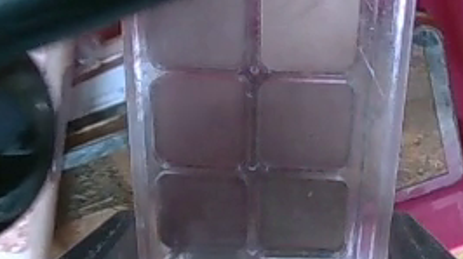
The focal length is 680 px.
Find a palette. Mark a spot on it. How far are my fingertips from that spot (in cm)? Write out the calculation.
Where the fingertips would meet: at (265, 226), depth ≈ 14.9 cm
Palette: at (268, 75), depth ≈ 12.8 cm
Forward = object depth − fingertip depth = 12.8 − 14.9 = -2.1 cm
Right of the fingertips ≈ 0.1 cm
Down from the fingertips ≈ -3.1 cm
Total distance = √(forward² + right² + down²) = √((-2.1)² + 0.1² + (-3.1)²) = 3.7 cm
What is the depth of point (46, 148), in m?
0.084
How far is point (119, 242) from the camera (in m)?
0.123
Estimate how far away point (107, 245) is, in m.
0.119
